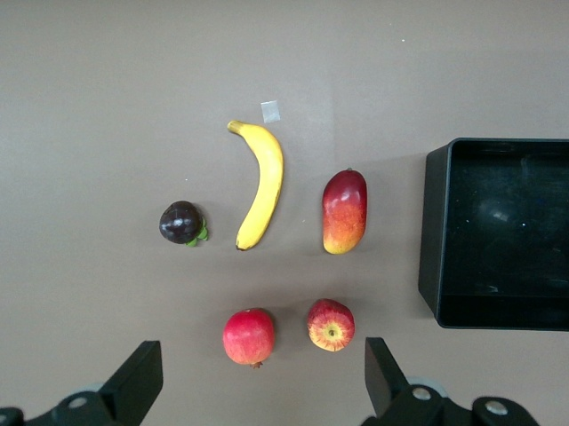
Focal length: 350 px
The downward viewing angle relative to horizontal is 83 degrees.
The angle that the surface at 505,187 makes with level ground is 0 degrees.
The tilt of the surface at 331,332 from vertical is 83 degrees.
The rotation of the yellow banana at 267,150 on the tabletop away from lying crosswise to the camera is 86 degrees.
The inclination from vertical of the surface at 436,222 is 6 degrees.
